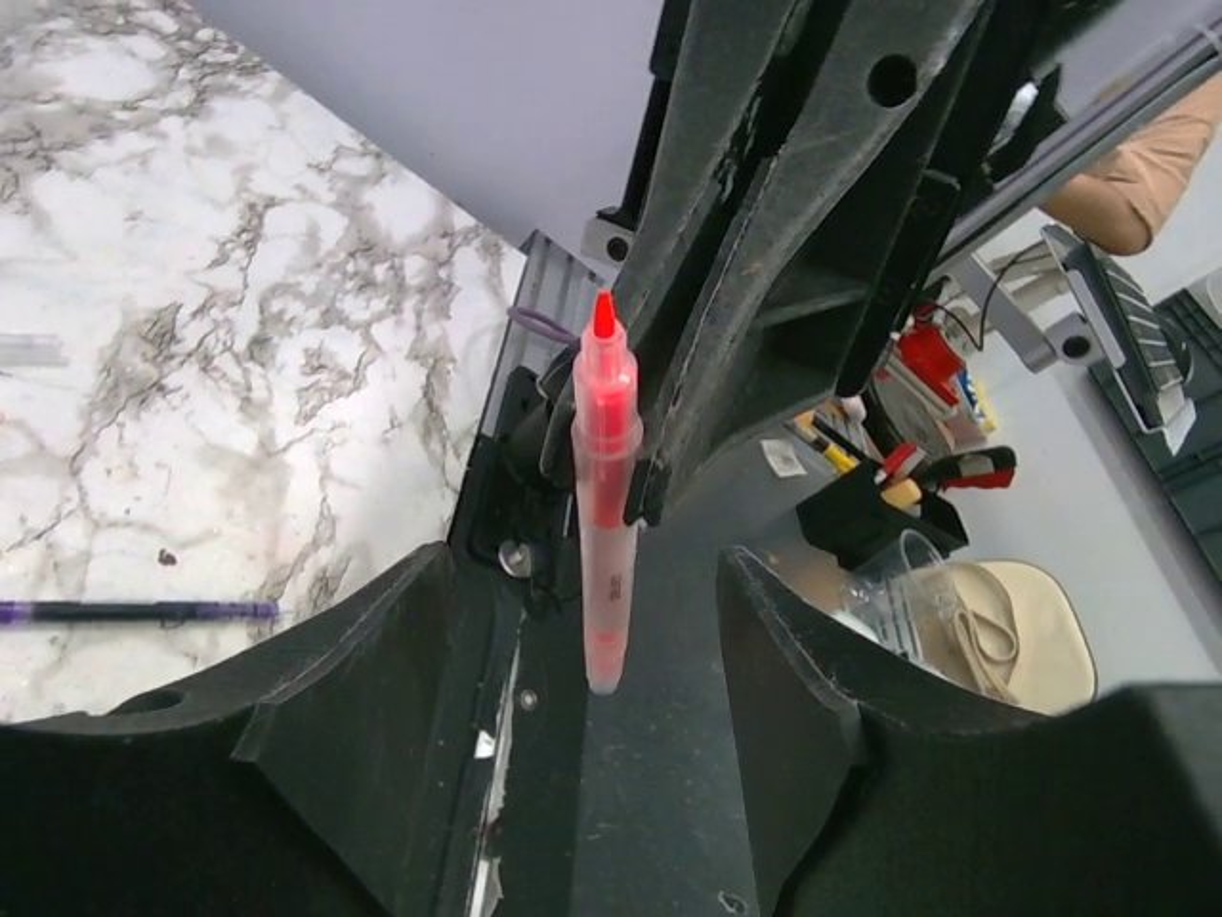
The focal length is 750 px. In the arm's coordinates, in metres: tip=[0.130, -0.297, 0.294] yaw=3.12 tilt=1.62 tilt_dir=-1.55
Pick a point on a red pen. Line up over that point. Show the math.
Red pen: pixel (604, 367)
Going straight down, the gripper lands at: (583, 562)
Offset right in the picture ≈ -0.035 m (measured parallel to the ground, though from here the point appears right of the landing spot)
Offset up in the picture ≈ -0.017 m (measured parallel to the ground, though from here the point appears above the landing spot)
Picture right, in the arm's axes = (cos(yaw), sin(yaw)) = (cos(3.12), sin(3.12)) = (-1.000, 0.022)
Picture up, in the arm's axes = (-sin(yaw), cos(yaw)) = (-0.022, -1.000)
Move = offset right · picture right + offset up · picture up = -0.035 · (-1.000, 0.022) + (-0.017) · (-0.022, -1.000) = (0.035, 0.016) m
Target = tip + move = (0.130, -0.297) + (0.035, 0.016) = (0.165, -0.281) m
Distance to move = √(0.035² + 0.016²) = 0.038 m
Lined up already (within 0.02 m)? 0.038 ≥ 0.02, so no
